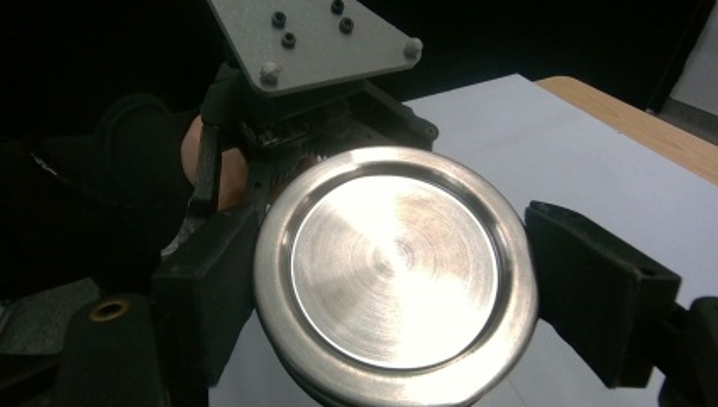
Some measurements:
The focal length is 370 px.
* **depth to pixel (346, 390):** 6.3 cm
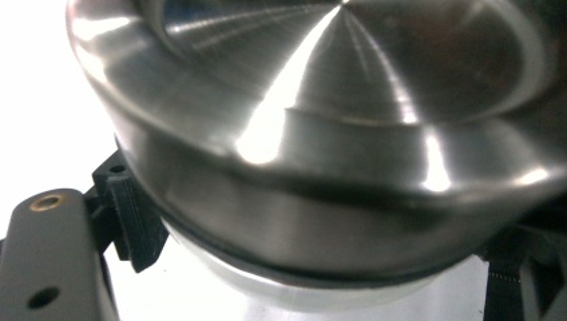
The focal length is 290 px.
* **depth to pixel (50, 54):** 26.0 cm
